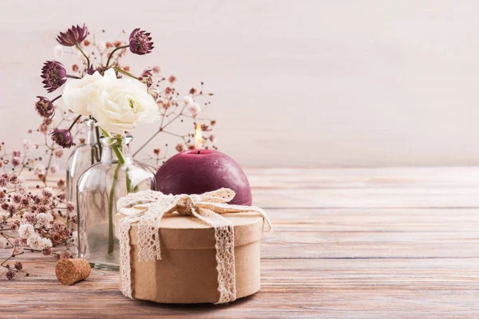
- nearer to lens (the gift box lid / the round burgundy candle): the gift box lid
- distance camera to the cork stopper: 77.3 centimeters
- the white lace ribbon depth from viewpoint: 74.7 centimeters
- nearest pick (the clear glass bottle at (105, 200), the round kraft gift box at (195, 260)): the round kraft gift box
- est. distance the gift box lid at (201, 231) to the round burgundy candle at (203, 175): 14.9 centimeters
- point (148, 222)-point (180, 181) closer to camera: point (148, 222)
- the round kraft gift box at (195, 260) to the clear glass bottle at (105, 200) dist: 14.2 centimeters
